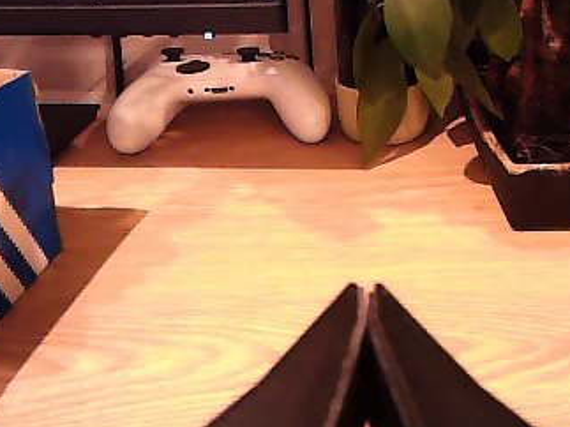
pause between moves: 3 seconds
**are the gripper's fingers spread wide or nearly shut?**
nearly shut

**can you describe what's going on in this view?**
it's a wooden surface with a white game controller sitting at the back and a blue striped boxy thing at the left edge. there are leafy plants in pots on the right. the dark gripper fingers poke in from the bottom, and the middle of the surface is clear.

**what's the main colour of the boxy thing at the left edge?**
blue, with some white stripes

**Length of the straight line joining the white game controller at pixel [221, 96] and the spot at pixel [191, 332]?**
23.9 centimeters

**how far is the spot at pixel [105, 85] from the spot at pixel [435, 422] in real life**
58.9 centimeters

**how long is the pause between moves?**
3 seconds

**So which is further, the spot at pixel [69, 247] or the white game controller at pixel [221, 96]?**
the white game controller at pixel [221, 96]

